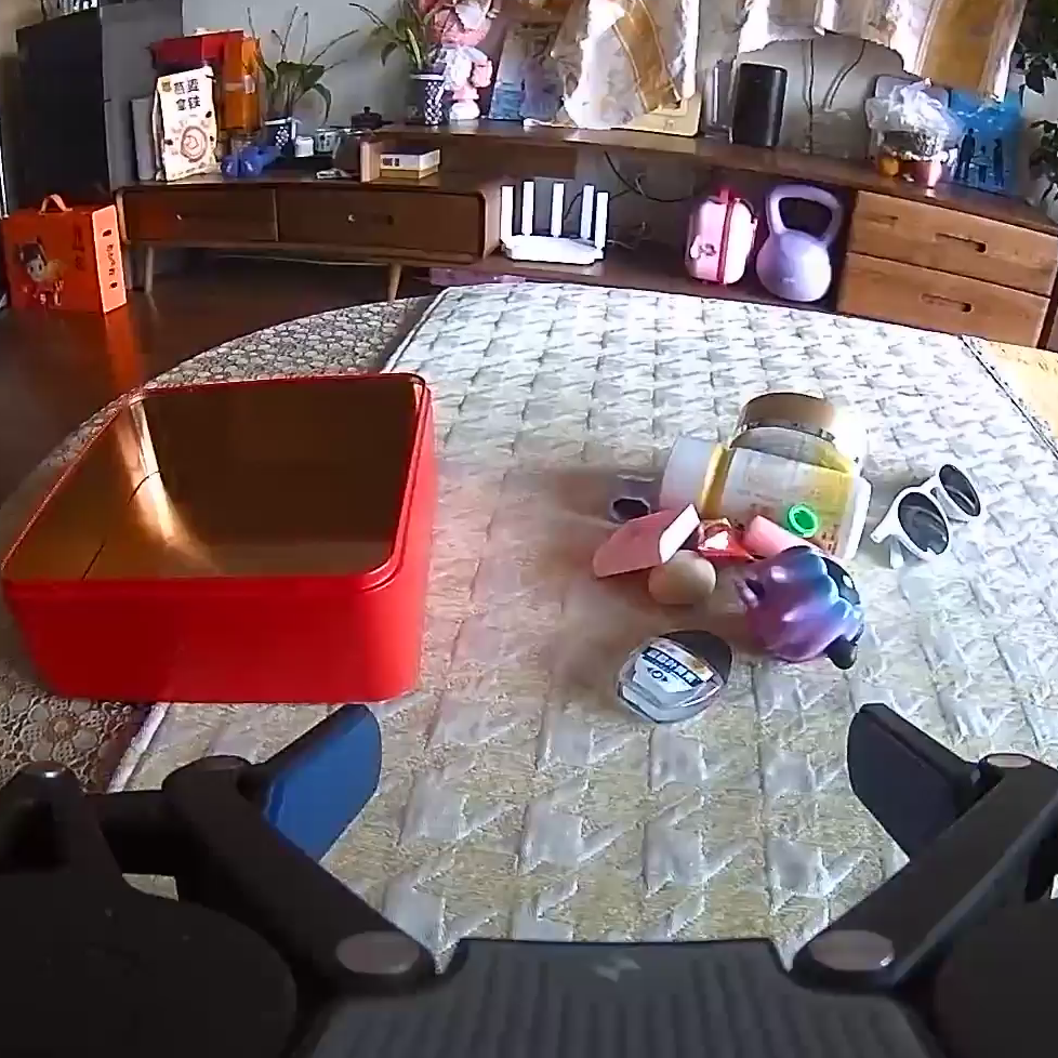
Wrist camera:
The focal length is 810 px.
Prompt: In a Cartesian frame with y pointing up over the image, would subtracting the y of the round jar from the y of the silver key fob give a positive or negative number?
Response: negative

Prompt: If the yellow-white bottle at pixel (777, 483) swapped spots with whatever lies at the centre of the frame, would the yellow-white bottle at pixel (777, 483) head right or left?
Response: left

